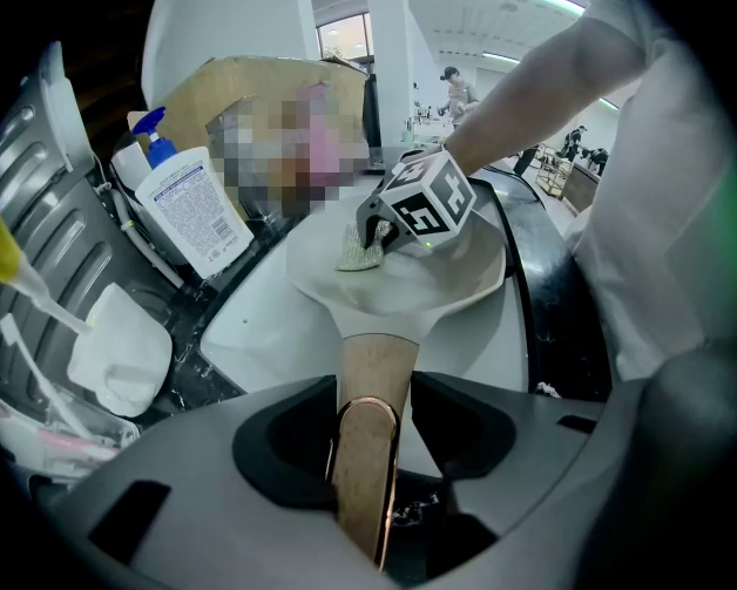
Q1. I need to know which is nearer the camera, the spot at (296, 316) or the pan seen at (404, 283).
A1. the spot at (296, 316)

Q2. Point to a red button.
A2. The camera can't see the red button from here.

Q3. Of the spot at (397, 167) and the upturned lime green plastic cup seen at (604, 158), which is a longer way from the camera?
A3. I don't see any upturned lime green plastic cup in this image.

